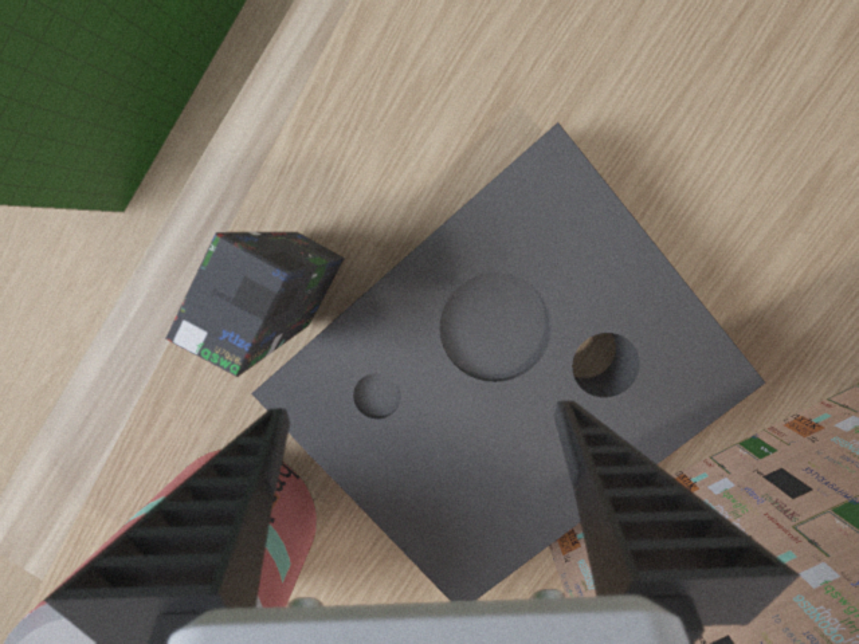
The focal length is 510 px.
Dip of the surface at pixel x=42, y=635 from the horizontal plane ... 1°
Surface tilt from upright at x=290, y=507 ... 0°
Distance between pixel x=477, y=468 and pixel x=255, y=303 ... 121 millimeters
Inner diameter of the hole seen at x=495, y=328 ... 46 millimeters
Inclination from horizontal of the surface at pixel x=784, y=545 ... 90°
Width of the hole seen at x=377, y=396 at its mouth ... 20 millimeters
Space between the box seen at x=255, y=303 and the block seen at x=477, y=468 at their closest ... 6 millimeters
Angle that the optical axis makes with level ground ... 80°
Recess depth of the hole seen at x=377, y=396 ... 4 millimeters
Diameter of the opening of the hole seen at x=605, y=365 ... 28 millimeters
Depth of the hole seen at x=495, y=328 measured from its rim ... 5 millimeters
